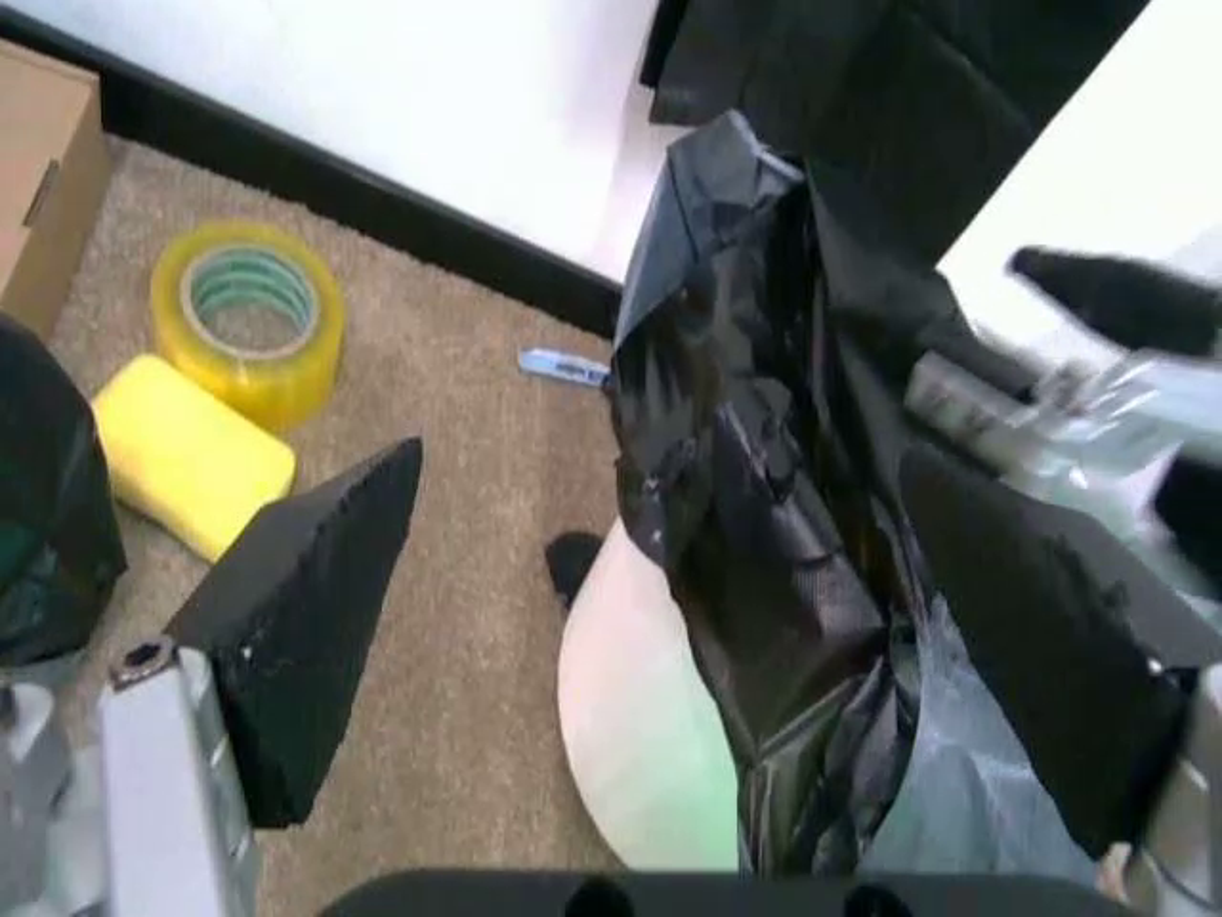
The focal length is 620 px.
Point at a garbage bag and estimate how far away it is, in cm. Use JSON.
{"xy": [62, 549], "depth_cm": 30.2}
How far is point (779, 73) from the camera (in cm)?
47.6
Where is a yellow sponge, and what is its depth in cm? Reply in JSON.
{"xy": [188, 459], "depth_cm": 38.8}
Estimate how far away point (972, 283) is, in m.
0.64
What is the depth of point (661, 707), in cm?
33.5
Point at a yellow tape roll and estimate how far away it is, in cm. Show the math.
Position in the image: (231, 262)
Edge pixels: (204, 389), (299, 241)
Span in pixels = √((299 - 204)² + (389 - 241)²) = 176 px
Actual span ≈ 11.9 cm
Depth = focal length · actual span / span in pixels = 620 · 11.9 / 176 = 41.9 cm
